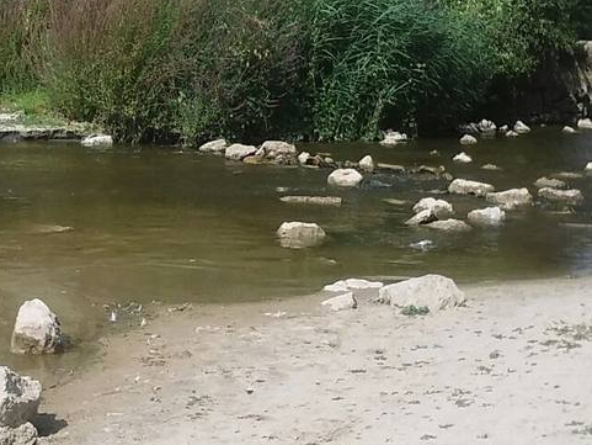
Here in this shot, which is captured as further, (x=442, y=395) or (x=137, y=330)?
(x=137, y=330)

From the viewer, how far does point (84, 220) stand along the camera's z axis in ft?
26.3

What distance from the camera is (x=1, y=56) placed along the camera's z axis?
1325cm

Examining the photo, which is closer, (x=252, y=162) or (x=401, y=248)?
(x=401, y=248)

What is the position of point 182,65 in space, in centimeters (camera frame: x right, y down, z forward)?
(-114, -157, 1195)

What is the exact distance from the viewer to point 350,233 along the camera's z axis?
798 cm

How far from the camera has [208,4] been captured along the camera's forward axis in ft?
39.4

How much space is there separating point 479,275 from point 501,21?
1028 centimetres

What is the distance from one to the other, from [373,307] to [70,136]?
7.16 metres

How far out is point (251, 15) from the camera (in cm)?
1227

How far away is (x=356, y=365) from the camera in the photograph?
456cm

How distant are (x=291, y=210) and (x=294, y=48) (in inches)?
171

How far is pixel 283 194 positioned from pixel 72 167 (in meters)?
2.05

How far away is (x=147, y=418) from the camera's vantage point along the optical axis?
13.4 ft

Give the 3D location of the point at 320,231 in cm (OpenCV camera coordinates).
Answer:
(16, 5, 773)

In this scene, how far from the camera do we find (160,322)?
18.0ft

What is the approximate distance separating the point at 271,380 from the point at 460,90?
11.1 m

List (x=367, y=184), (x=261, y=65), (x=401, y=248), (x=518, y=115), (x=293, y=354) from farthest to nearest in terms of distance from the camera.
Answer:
(x=518, y=115) > (x=261, y=65) > (x=367, y=184) > (x=401, y=248) > (x=293, y=354)

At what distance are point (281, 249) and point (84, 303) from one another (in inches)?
71.4

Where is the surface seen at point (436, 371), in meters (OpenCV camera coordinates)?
(0.50, 0.53, 4.38)

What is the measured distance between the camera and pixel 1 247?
7.00 meters

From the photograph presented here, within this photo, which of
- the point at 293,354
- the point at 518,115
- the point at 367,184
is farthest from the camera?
the point at 518,115

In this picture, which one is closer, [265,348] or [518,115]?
[265,348]
